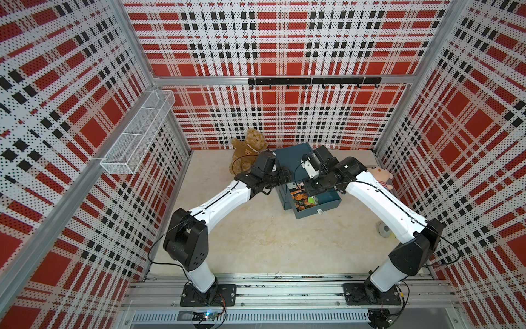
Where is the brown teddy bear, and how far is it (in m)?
(246, 151), 1.120 m
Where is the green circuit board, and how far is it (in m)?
(197, 316), 0.731 m
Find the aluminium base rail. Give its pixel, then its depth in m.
(266, 289), 0.775 m
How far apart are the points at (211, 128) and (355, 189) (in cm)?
92.8
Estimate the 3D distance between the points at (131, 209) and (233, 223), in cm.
41.2
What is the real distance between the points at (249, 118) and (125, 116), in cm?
56.5
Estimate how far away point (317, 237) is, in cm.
89.7
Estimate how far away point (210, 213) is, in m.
0.491
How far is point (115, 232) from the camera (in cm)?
71.1
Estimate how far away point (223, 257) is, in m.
0.842
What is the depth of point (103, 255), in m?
0.660
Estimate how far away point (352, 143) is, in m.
1.251
